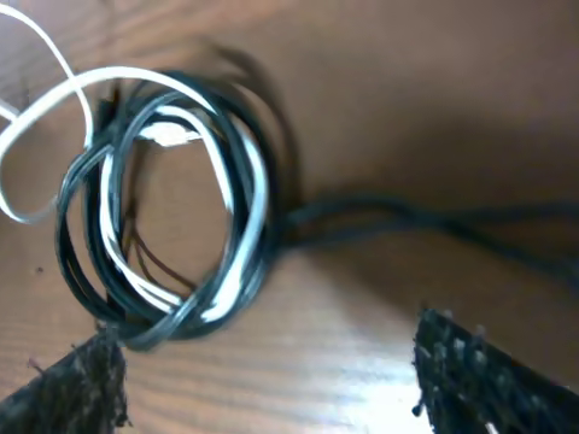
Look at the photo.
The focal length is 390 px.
Input: Is the point at (297,150) more distant from the camera than 8 cm?
Output: yes
Input: Range to the point at (467,342)?
Output: about 7.9 cm
Input: please estimate depth for the point at (408,82)
Output: about 14.1 cm
Input: What's the distance to the point at (272,23) from the camera position?
Output: about 17.0 cm
